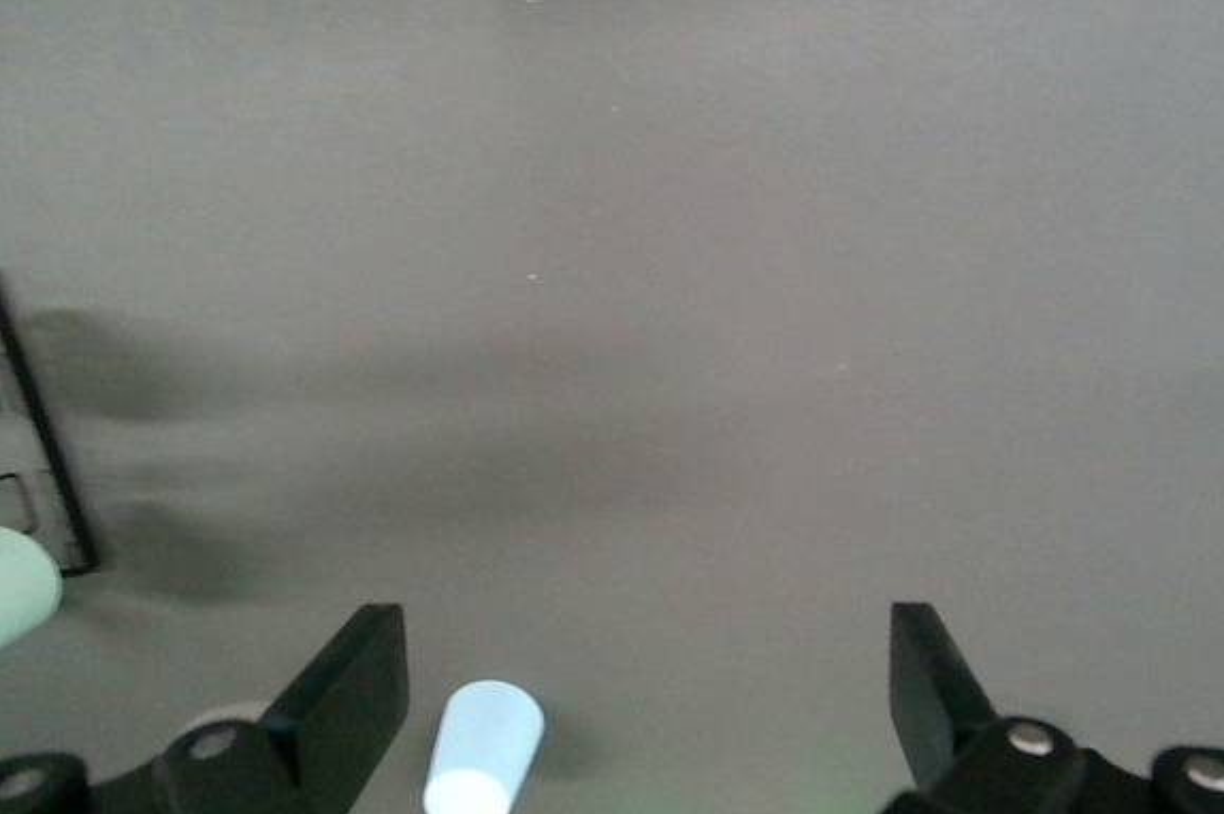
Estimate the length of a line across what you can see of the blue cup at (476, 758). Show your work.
Actual span ≈ 7.0 cm
Endpoints: (434, 744), (527, 775)
Apparent span = √((527 − 434)² + (775 − 744)²) = 98 px
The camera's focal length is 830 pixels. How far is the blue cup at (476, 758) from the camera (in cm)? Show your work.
Distance from the camera = focal length × actual span / apparent span = 830 × 7.0 / 98 = 59.3 cm
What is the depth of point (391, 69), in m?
0.51
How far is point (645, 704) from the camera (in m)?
0.64
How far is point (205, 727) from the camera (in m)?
0.11
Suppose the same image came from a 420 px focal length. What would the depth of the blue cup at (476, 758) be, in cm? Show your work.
Distance from the camera = focal length × actual span / apparent span = 420 × 7.0 / 98 = 30.0 cm
